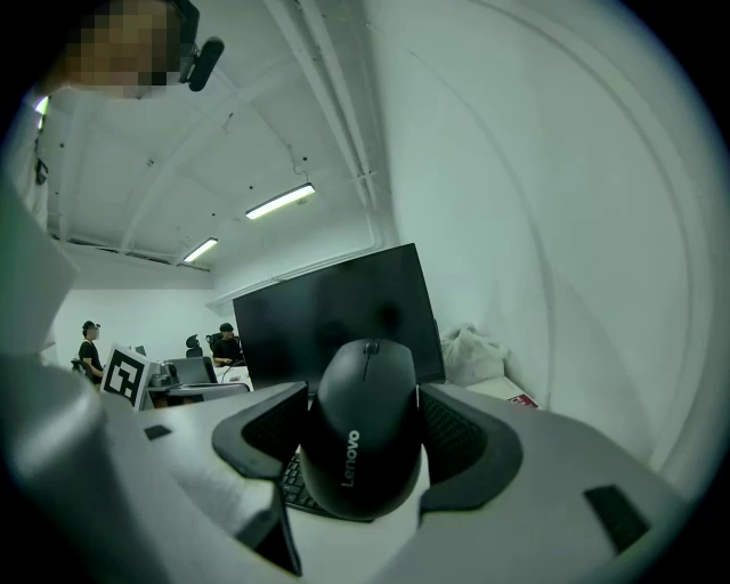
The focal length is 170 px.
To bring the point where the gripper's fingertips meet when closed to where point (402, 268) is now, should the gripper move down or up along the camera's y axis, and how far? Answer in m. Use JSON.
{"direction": "up", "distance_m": 0.126}

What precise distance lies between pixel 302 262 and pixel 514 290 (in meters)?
3.322

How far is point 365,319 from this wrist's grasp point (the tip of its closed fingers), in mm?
327

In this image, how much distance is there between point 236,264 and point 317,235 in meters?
2.244

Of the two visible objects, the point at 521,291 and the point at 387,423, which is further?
the point at 521,291

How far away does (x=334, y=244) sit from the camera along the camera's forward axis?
10.113 feet

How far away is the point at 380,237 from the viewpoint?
2.982 m

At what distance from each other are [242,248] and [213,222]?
3.137 feet

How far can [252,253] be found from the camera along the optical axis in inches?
134.77

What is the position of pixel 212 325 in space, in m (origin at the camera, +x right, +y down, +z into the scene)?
(-4.071, 0.742, 3.680)

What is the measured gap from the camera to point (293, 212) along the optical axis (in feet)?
10.048

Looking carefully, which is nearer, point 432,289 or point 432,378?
point 432,378

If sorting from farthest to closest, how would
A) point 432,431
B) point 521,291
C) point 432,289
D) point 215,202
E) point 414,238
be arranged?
point 215,202, point 414,238, point 432,289, point 521,291, point 432,431

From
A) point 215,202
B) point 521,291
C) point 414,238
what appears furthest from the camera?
point 215,202

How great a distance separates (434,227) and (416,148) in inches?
19.44

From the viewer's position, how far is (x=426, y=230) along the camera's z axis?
1.214 m

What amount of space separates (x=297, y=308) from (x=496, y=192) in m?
0.631

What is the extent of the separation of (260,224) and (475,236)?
12.692 feet

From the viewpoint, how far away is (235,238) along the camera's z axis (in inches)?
129.11

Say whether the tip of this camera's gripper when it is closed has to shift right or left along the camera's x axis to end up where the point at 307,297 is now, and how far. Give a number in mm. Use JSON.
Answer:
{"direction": "left", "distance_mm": 153}

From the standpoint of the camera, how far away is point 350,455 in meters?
0.067

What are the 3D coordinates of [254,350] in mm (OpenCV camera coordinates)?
(-357, 171, 488)

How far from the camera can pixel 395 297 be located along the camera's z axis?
42.3 centimetres

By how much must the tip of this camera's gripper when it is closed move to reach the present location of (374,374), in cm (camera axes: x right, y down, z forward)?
(1.3, -0.5, -0.4)

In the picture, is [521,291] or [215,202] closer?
[521,291]

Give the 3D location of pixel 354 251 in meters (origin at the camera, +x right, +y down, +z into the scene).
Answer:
(-0.205, -0.821, 2.995)

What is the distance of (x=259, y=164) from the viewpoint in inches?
74.09
